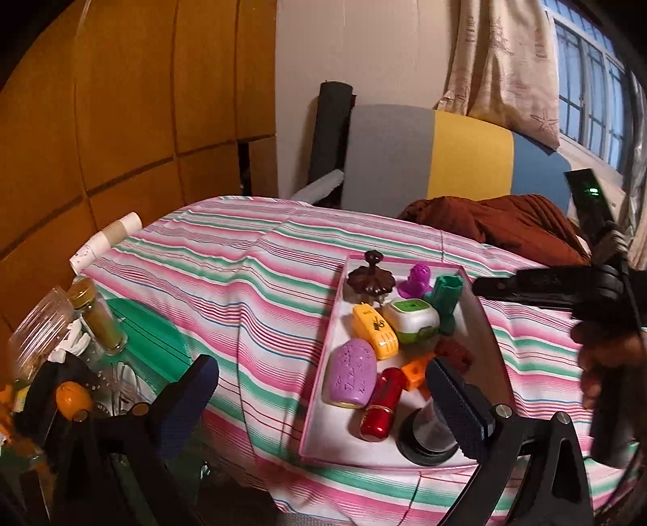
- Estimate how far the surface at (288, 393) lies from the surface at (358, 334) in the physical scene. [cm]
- 10.2 cm.
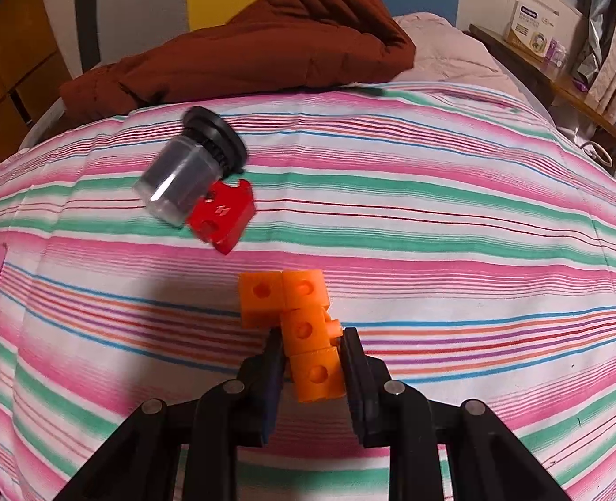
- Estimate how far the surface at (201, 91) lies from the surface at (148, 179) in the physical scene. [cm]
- 15.7 cm.
